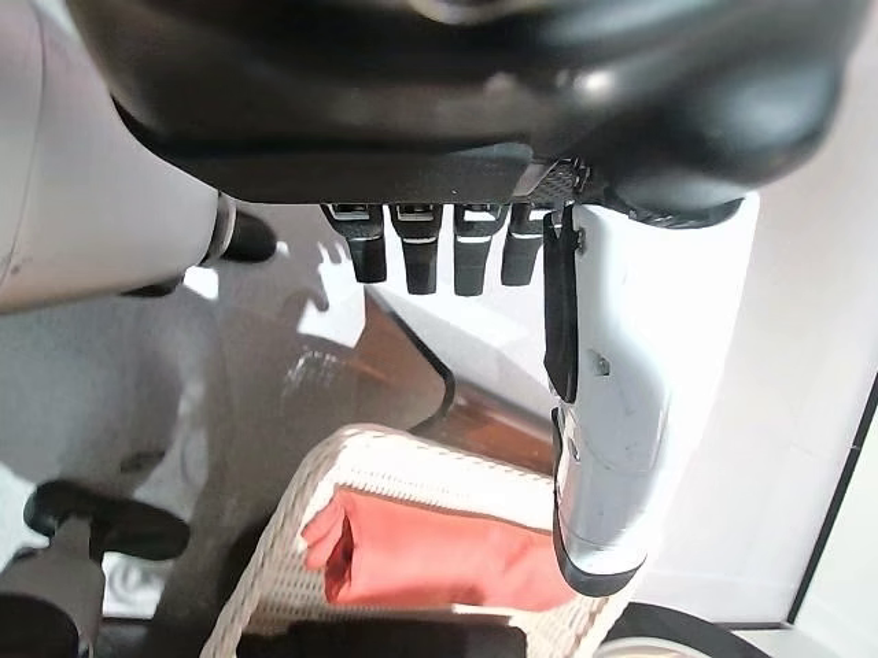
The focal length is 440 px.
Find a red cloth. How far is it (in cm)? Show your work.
Location: (391, 554)
Endpoints: (436, 607), (440, 511)
Apparent span = √((440 − 436)² + (607 − 511)²) = 96 px
Real span ≈ 6.5 cm
Depth = focal length × real span ÷ apparent span = 440 × 6.5 ÷ 96 = 29.8 cm
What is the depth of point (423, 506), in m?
0.32
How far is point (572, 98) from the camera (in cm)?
5.3
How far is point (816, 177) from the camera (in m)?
1.08
